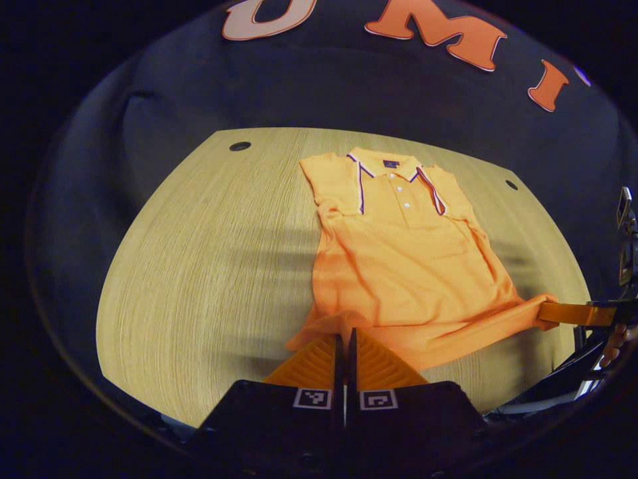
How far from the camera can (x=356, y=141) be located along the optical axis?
0.52 meters

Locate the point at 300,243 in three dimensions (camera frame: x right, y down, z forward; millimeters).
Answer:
(-25, 5, 282)

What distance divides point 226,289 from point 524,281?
0.46 metres

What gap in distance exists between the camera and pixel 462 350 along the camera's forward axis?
171 millimetres

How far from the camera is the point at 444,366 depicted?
0.17 m

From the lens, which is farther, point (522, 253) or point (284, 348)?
point (522, 253)

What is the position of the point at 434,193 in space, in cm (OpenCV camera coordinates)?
(22.1, -10.3, 36.1)

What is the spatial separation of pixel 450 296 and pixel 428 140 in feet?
1.91

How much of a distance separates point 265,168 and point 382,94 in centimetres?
40.0

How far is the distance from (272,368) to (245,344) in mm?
40

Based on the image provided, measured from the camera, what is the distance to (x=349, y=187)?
1.187 ft

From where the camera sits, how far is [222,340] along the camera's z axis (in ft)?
0.61

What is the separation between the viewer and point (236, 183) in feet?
1.22

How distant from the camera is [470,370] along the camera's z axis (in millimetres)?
156

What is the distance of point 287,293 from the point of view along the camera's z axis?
9.14 inches

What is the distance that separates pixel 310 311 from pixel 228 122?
2.179 ft

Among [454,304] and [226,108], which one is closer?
[454,304]

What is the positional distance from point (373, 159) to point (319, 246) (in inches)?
11.67

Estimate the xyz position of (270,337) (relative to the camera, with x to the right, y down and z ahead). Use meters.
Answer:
(-0.054, 0.114, 0.195)

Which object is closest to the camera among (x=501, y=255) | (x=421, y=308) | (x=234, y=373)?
(x=234, y=373)

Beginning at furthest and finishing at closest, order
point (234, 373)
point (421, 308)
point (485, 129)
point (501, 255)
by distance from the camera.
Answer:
point (485, 129)
point (501, 255)
point (421, 308)
point (234, 373)

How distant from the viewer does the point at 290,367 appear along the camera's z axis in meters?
0.09
